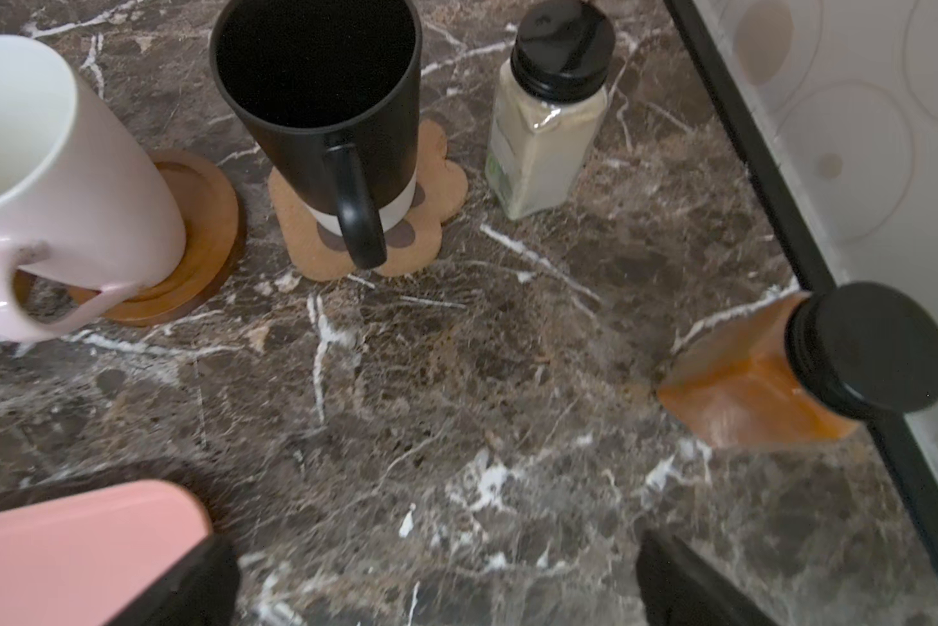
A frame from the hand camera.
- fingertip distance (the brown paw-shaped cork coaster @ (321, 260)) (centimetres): 19.9
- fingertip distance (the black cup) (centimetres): 22.2
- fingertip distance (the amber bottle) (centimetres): 13.8
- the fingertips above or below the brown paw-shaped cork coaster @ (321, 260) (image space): below
